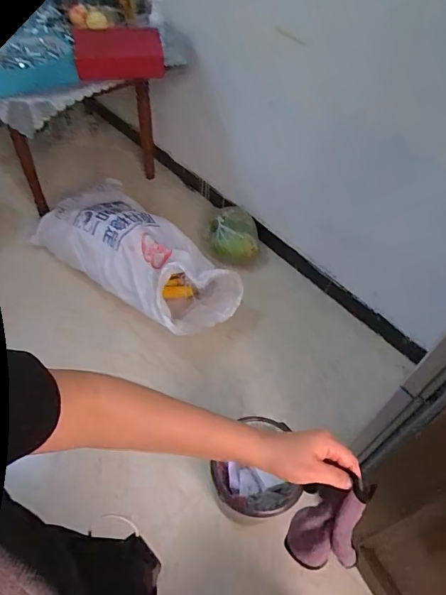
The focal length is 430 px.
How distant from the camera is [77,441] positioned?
446mm

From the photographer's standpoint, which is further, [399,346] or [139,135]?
[139,135]

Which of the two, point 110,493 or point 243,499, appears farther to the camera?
point 110,493

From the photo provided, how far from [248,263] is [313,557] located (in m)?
1.53

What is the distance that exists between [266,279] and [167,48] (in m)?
1.03

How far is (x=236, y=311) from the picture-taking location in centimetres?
176.3

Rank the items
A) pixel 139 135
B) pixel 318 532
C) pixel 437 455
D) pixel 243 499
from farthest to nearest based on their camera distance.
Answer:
pixel 139 135, pixel 243 499, pixel 437 455, pixel 318 532

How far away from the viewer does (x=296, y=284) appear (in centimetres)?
201.5

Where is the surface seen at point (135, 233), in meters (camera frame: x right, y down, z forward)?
(-0.334, -0.245, 1.624)

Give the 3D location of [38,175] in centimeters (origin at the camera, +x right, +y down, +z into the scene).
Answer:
(-83.4, -55.5, 193.0)

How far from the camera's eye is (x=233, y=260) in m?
2.00

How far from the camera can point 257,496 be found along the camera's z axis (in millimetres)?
1199

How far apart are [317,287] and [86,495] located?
1278 millimetres

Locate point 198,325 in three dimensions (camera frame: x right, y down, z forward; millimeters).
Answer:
(-90, 103, 1558)

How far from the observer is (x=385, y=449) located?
3.725ft

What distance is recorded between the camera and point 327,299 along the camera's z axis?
197.8cm

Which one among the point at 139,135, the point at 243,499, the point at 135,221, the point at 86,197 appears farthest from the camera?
the point at 139,135

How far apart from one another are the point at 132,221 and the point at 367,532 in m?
1.32

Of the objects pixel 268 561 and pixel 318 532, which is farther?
pixel 268 561

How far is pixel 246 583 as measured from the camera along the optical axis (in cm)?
128.3

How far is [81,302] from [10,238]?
435mm

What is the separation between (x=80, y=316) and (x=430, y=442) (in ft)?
4.65

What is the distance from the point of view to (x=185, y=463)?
1439 millimetres
